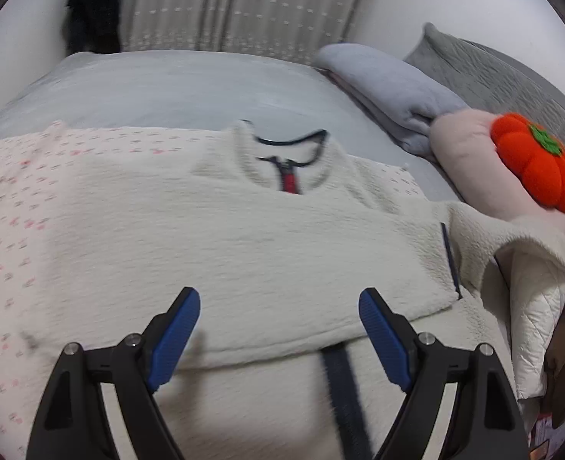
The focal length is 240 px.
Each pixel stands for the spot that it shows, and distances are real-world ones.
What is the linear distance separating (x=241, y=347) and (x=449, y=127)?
68.3 cm

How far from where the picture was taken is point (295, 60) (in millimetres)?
1750

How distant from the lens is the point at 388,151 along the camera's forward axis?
1.691ft

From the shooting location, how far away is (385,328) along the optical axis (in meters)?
0.08

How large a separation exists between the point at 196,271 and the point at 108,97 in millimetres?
545

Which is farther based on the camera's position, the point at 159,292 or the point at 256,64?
the point at 256,64

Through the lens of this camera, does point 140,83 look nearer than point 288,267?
No

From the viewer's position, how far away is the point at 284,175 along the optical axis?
306 mm

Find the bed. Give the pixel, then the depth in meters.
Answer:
[173, 90], 0.460 meters

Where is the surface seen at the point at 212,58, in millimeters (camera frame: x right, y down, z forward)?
(-289, -714, 764)

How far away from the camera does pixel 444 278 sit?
0.795 ft

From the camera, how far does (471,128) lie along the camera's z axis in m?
0.44

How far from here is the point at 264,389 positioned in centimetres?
13.3

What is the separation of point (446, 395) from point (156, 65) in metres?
1.05

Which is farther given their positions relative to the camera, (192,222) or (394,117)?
(394,117)

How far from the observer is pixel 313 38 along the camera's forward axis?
159.7cm

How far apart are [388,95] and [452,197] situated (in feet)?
1.11

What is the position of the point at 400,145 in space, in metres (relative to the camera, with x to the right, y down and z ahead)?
(0.331, -0.235, 0.576)
